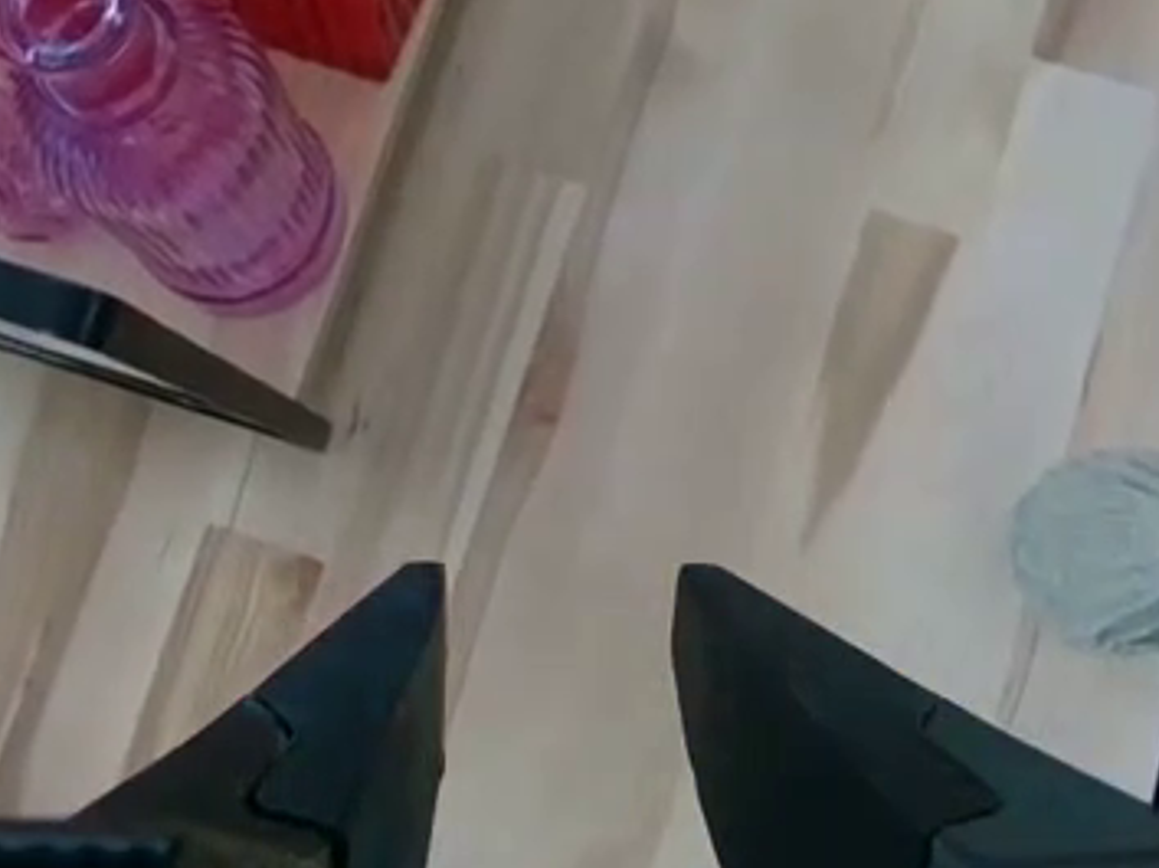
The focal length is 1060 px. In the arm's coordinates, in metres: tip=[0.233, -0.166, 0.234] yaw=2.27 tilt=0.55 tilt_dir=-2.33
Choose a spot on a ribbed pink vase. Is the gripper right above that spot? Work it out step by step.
Ribbed pink vase: pixel (184, 155)
Going straight down, the gripper lands at: (567, 631)
Offset right in the picture ≈ -0.086 m
Offset up in the picture ≈ 0.106 m
Picture right, in the arm's axes = (cos(yaw), sin(yaw)) = (cos(2.27), sin(2.27)) = (-0.644, 0.765)
Picture up, in the arm's axes = (-sin(yaw), cos(yaw)) = (-0.765, -0.644)
Move = offset right × picture right + offset up × picture up = -0.086 × (-0.644, 0.765) + 0.106 × (-0.765, -0.644) = (-0.026, -0.134) m
Target = tip + move = (0.233, -0.166) + (-0.026, -0.134) = (0.207, -0.300) m
Length of the move = √((-0.026)² + (-0.134)²) = 0.136 m
Lined up (within 0.02 m)? 0.136 ≥ 0.02, so no
